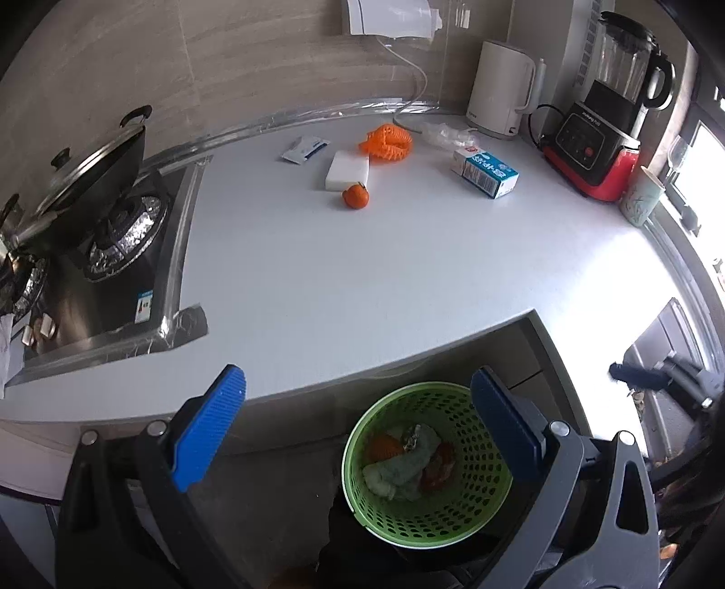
What's the distance from my viewpoint to the green perforated trash basket (millimeters)? If something is missing from the image, reply "N/A".
The green perforated trash basket sits about 337 mm away.
How do point (444, 100) and the sachet compare, which is closer to the camera? If something is missing from the image, reply "N/A".
The sachet is nearer the lens.
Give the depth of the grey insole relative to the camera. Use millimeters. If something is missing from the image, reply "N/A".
N/A
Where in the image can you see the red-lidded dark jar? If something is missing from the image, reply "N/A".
N/A
What's the camera depth reading for the white sponge block (millimeters)? If something is missing from the image, reply "N/A".
410 mm.
Is a white kettle in the frame?
Yes
